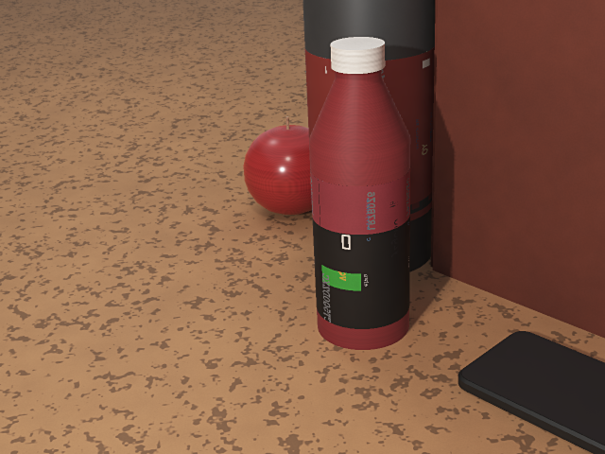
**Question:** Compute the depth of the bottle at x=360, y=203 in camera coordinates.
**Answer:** 19.7 inches.

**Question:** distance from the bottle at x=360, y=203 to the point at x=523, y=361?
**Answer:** 5.1 inches.

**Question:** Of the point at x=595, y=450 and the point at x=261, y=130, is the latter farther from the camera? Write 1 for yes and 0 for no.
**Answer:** 1

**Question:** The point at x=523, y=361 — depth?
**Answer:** 20.0 inches.

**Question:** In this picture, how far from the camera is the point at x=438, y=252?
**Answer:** 24.4 inches.

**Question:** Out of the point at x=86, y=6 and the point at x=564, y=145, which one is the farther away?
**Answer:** The point at x=86, y=6.

